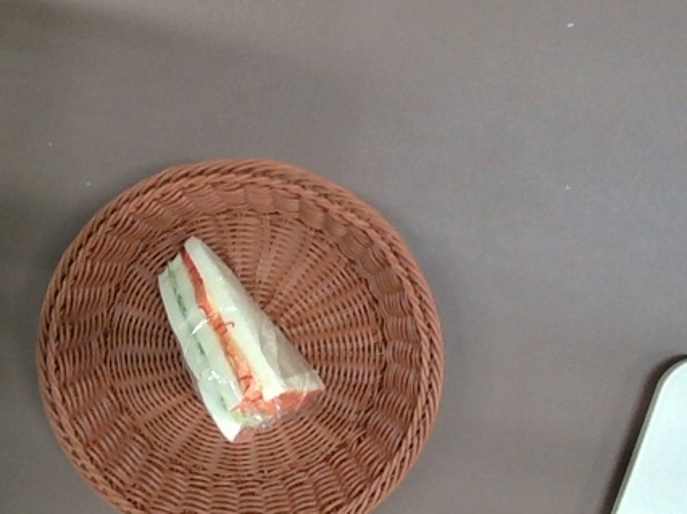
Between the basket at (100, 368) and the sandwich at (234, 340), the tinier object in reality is the sandwich.
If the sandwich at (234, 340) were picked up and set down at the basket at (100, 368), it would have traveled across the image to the left.
